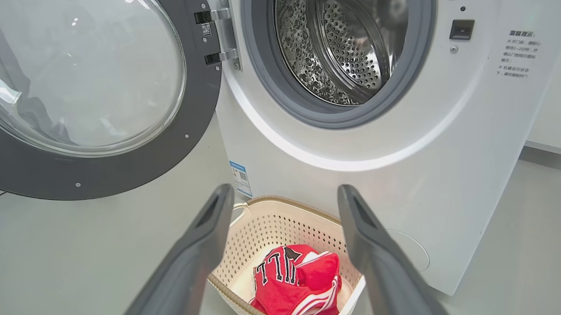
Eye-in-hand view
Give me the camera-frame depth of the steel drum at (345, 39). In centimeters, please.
Around 84.5 centimeters.
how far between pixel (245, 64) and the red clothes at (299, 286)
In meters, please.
~0.454 meters
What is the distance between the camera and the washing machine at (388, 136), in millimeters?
Somewhere near 441 millimeters.
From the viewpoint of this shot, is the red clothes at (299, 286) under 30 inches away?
Yes.
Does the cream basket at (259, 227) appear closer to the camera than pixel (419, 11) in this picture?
No.
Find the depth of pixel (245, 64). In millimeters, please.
Estimated at 578 millimeters.
